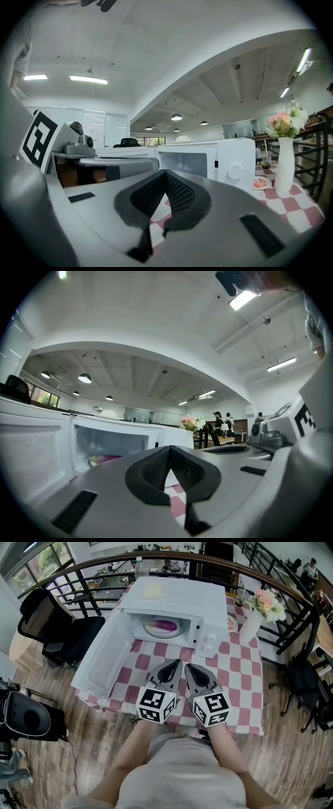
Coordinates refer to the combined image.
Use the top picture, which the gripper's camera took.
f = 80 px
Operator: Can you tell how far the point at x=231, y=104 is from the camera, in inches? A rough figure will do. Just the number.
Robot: 147
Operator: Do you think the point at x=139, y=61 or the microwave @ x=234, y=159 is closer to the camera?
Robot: microwave @ x=234, y=159
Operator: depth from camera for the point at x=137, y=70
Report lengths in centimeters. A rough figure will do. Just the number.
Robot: 212
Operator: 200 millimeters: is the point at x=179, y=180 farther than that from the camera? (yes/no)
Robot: no
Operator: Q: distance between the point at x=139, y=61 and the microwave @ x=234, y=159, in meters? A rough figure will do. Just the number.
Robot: 2.91
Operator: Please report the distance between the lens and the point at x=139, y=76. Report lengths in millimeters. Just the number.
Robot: 2422
